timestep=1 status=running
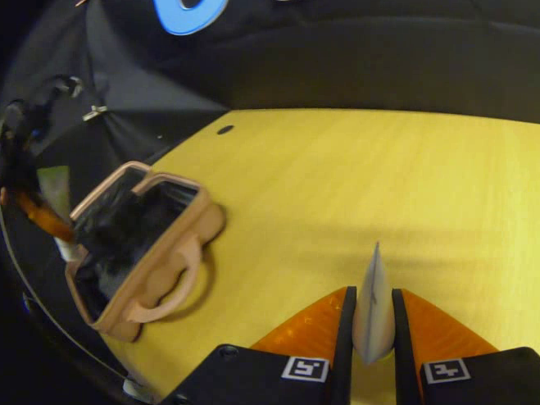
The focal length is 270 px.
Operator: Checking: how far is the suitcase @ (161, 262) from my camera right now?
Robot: about 33.0 centimetres
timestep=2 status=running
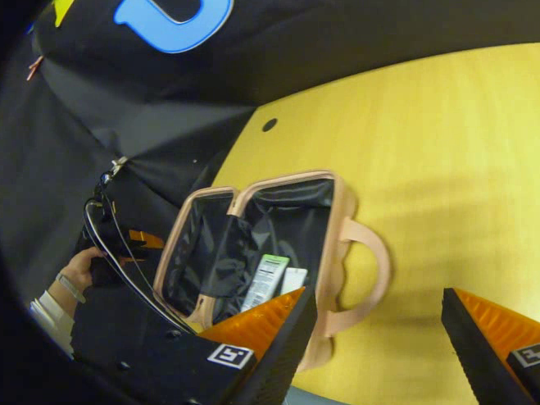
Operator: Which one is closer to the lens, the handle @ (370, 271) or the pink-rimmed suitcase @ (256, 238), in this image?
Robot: the handle
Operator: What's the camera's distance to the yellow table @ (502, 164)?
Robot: about 24.2 centimetres
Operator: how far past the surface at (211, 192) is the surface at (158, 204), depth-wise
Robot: about 40.4 centimetres
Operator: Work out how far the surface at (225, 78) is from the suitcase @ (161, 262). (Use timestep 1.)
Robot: about 59.5 centimetres
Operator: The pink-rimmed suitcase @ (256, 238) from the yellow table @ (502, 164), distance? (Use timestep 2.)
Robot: about 43.1 centimetres
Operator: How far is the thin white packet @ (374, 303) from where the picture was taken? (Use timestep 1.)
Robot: about 10.4 centimetres
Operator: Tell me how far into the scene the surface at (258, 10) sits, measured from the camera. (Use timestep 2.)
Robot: about 43.1 centimetres
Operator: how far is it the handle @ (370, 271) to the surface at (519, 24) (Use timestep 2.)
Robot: about 61.7 centimetres
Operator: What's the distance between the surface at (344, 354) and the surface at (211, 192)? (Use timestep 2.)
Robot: about 46.1 centimetres
